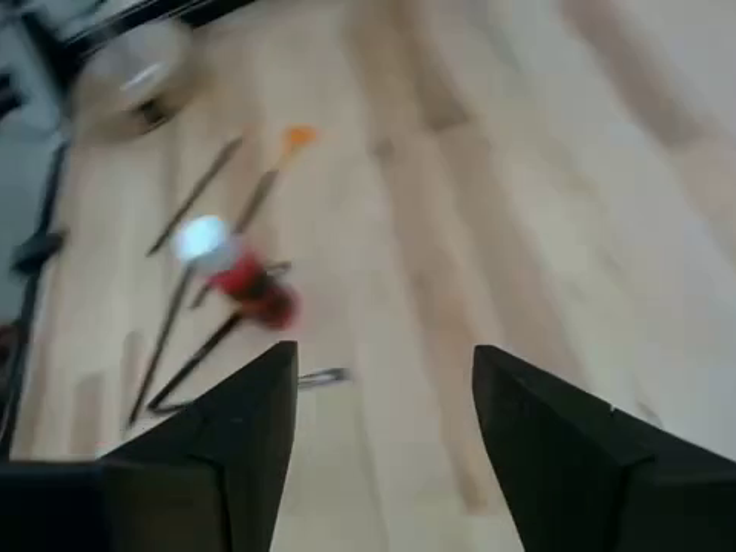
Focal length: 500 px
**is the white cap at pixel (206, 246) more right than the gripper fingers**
No.

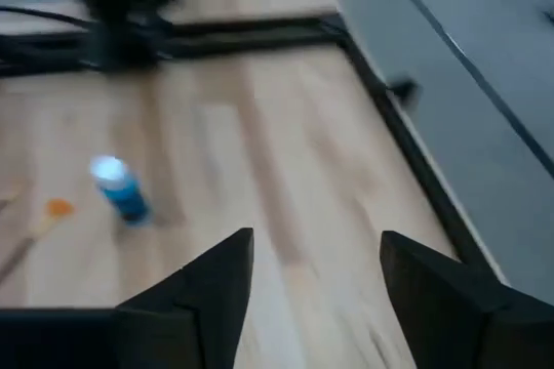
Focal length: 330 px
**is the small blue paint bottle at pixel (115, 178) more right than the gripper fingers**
No.

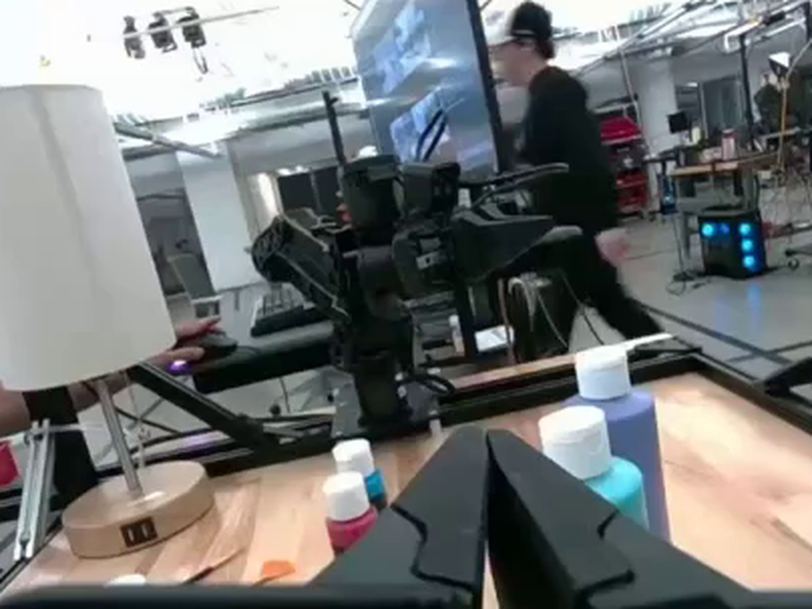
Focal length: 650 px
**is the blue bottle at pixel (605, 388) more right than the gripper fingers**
Yes.

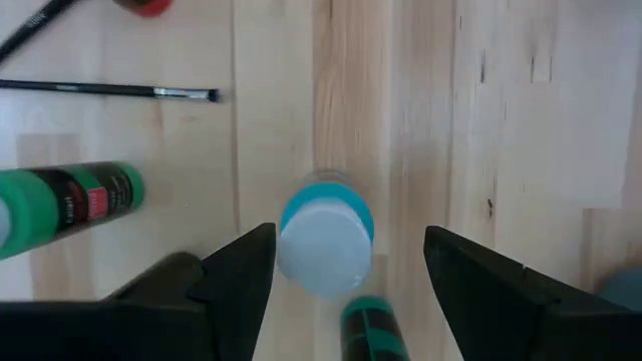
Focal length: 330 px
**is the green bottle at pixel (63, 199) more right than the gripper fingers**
No.

